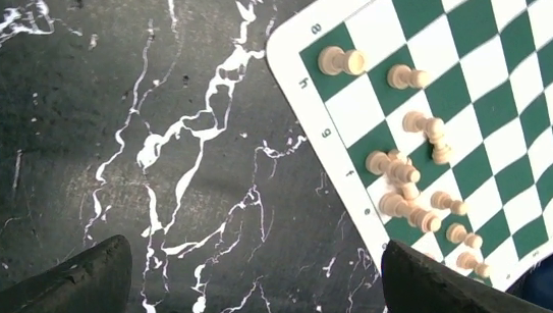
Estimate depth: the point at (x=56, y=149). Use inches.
about 9.0 in
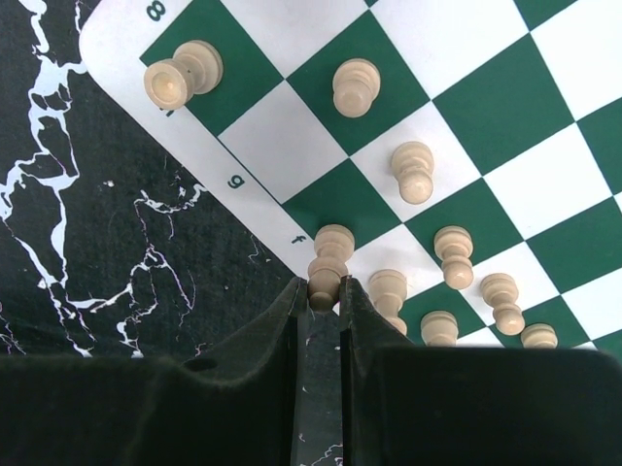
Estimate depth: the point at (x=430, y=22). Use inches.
about 5.3 in
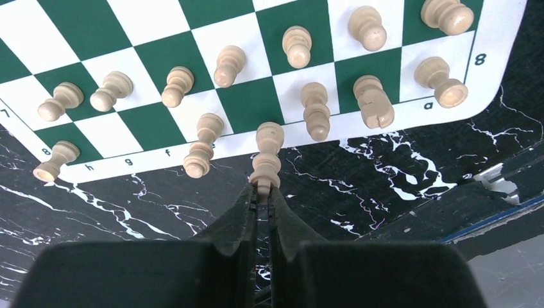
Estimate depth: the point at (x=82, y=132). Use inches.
about 8.0 in
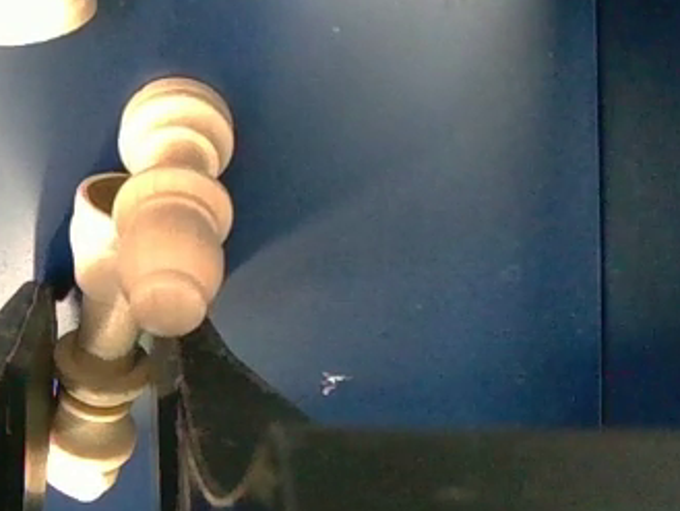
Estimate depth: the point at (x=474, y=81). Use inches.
about 5.2 in
